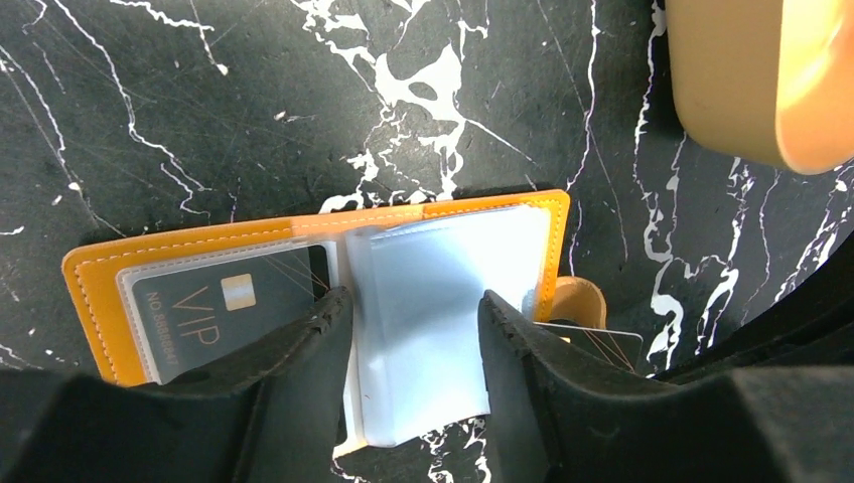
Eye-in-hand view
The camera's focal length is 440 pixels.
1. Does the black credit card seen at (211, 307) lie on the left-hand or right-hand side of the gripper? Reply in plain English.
Relative to my fingers, the black credit card seen at (211, 307) is on my left.
